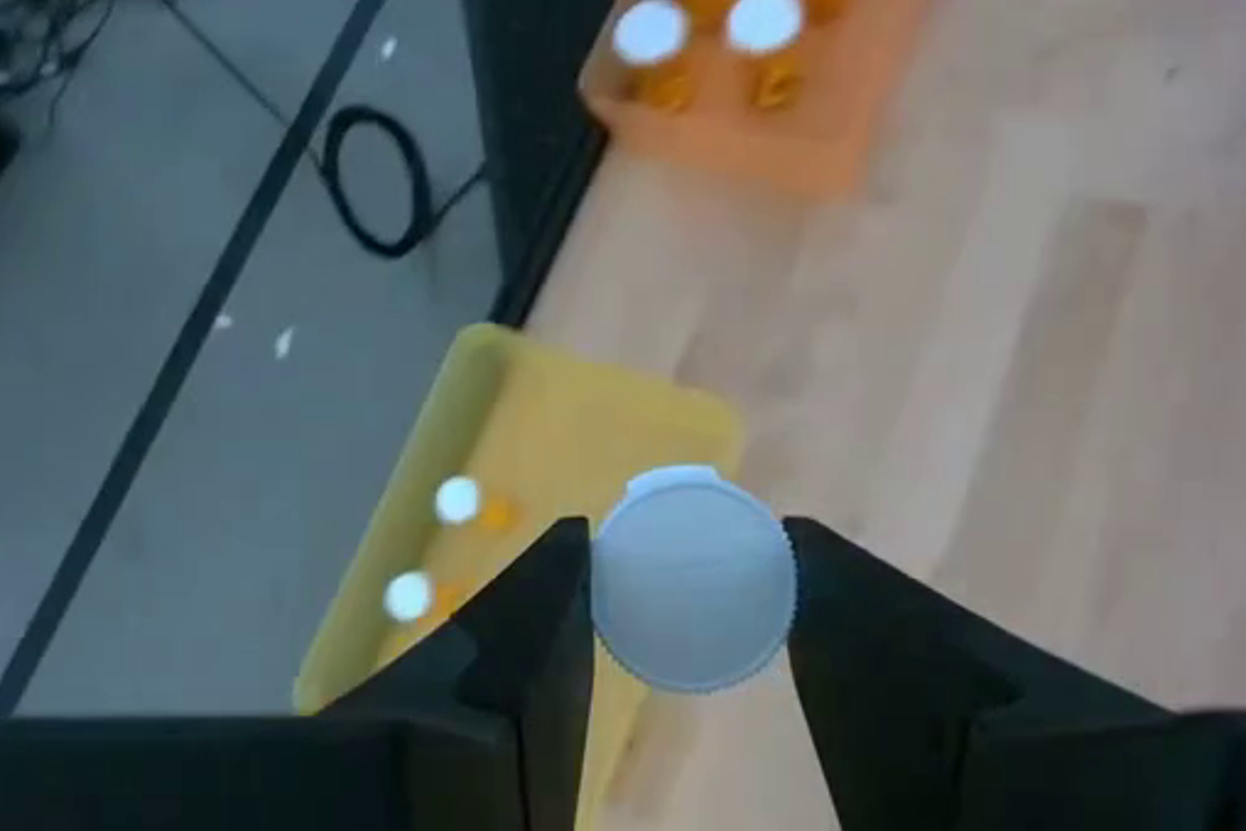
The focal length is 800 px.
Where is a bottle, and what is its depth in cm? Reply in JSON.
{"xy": [687, 579], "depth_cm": 9.6}
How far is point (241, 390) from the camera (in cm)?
159.8
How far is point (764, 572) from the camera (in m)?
0.096
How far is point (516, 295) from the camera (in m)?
0.541
